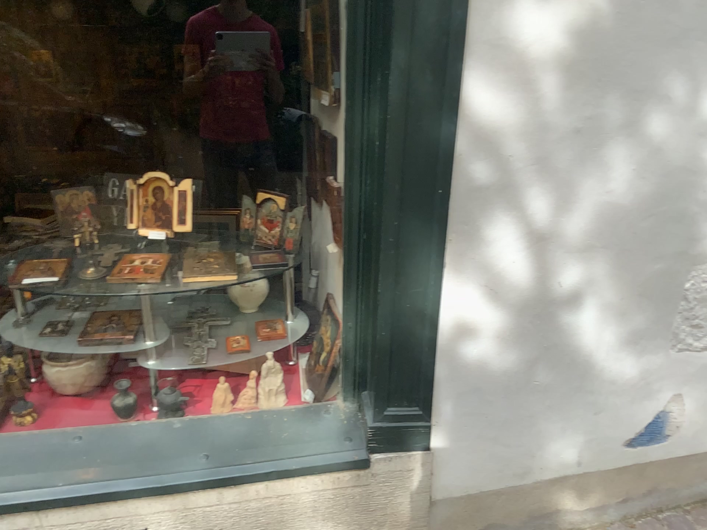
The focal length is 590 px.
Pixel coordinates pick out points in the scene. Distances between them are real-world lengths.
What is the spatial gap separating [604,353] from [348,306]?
2.35ft

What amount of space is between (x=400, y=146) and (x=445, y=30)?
0.25 m

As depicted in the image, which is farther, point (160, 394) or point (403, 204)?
point (160, 394)

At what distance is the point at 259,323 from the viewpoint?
191 cm

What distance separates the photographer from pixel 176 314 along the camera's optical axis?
6.04 feet

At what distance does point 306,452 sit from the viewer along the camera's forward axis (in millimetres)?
1524

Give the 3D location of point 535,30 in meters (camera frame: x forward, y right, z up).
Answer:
(1.24, 0.40, 0.50)

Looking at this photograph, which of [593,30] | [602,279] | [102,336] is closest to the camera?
[593,30]

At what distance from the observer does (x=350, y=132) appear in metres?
1.46

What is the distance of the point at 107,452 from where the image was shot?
148cm

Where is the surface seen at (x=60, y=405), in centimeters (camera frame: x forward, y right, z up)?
(167, -82, -40)

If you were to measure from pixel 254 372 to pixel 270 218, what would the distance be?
496 millimetres

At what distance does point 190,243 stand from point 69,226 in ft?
1.33

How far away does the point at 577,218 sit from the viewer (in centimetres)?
143

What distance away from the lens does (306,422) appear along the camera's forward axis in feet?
5.33

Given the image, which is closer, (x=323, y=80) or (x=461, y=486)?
(x=323, y=80)

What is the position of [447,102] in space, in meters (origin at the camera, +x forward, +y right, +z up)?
(1.25, 0.21, 0.35)

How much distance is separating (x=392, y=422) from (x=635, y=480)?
2.83 feet

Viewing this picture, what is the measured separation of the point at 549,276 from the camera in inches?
58.1

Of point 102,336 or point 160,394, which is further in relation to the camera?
point 160,394

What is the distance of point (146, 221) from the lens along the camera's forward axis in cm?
182

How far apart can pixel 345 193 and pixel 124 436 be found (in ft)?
2.82

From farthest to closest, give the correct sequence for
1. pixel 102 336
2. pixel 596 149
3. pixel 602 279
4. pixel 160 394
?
pixel 160 394 → pixel 102 336 → pixel 602 279 → pixel 596 149
